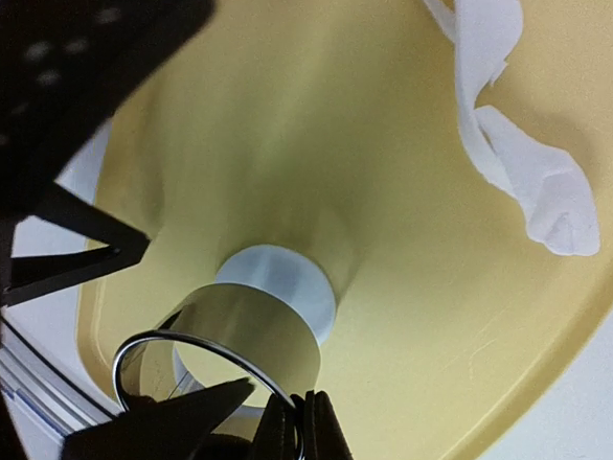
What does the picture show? A black gripper is at the rim of a shiny metal cylinder on a yellow tray, with a pale round disc and a crumpled white strip also on the tray.
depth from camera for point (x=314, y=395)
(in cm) 8.8 cm.
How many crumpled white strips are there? There is one crumpled white strip.
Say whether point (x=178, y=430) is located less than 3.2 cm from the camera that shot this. no
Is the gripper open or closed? Mostly closed, at a rim
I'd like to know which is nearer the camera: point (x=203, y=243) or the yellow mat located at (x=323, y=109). It looks like the yellow mat located at (x=323, y=109) is nearer.
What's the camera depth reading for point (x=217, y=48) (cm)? I'd estimate 12.9 cm.
